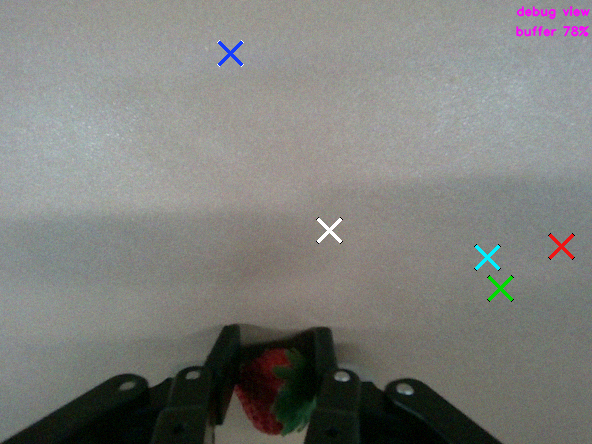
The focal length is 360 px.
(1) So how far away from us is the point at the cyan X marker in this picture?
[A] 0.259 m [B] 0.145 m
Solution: [B] 0.145 m
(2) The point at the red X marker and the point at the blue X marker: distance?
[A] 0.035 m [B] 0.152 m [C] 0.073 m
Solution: [B] 0.152 m
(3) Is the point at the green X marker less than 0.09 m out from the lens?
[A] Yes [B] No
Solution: [B] No
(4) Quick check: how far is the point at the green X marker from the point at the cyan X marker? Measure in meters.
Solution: 0.014 m
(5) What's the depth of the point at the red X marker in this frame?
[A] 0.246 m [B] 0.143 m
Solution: [B] 0.143 m
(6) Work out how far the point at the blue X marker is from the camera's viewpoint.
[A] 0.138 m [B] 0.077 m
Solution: [A] 0.138 m
